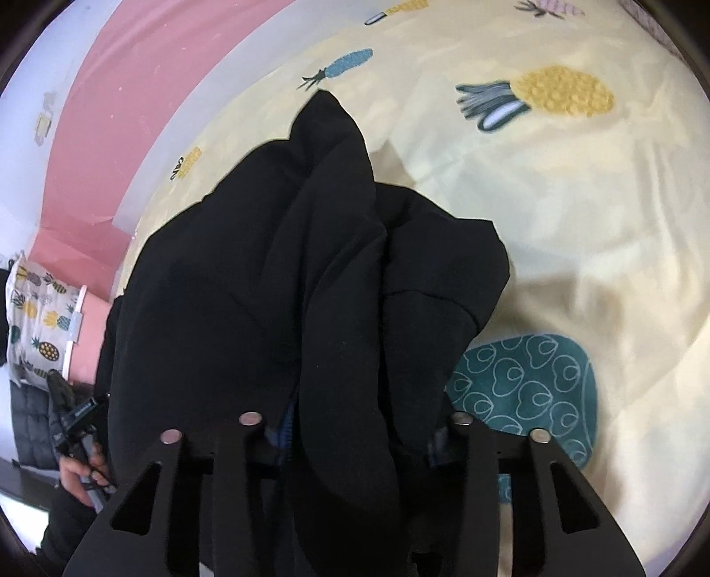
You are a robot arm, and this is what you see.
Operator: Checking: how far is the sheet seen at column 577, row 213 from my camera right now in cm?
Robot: 11.4
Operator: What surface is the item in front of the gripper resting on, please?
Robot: It is resting on a pale yellow sheet printed with pineapples.
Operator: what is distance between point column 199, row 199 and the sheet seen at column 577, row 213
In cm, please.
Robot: 59.8
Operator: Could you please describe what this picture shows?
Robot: A wide-angle view shows a gripper's dark jaws over a crumpled piece of black fabric lying on a pale yellow sheet with a pineapple print, with a person's hand holding a device at the left.
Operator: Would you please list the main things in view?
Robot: Black fabric, pineapple-print sheet, gripper jaws, a hand holding a device
